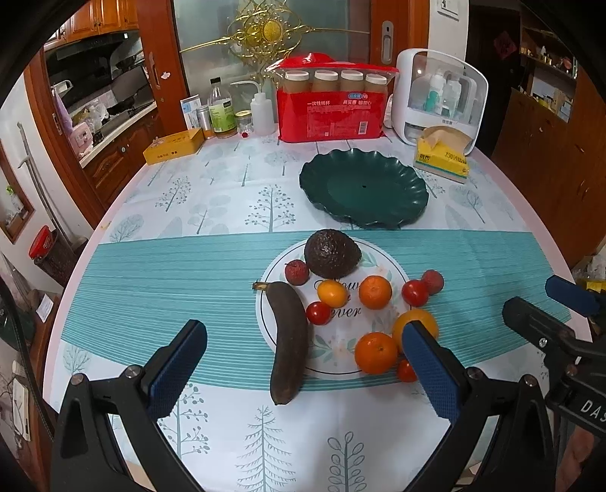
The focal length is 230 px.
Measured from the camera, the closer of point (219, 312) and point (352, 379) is point (352, 379).
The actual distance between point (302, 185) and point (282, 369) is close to 29.7 centimeters.
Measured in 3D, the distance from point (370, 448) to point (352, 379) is 8.4 centimeters.
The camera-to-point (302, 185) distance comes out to 39.1 centimeters.
